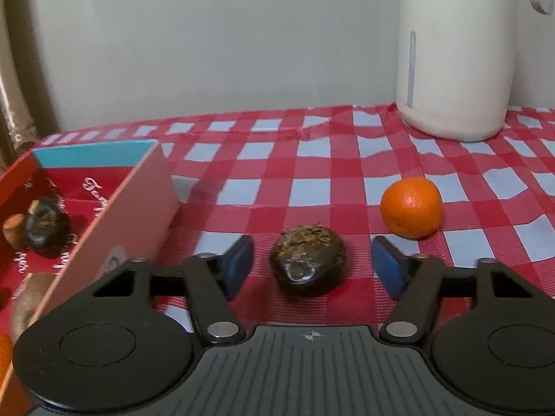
Imagine wiping the image blank with a sideways stroke beginning at the right border. Does the box seen at (112, 221) vanish ahead of the centre point?
no
If this photo were flipped top to bottom, which half would the part of the box seen at (112, 221) appear in, right or left?
left
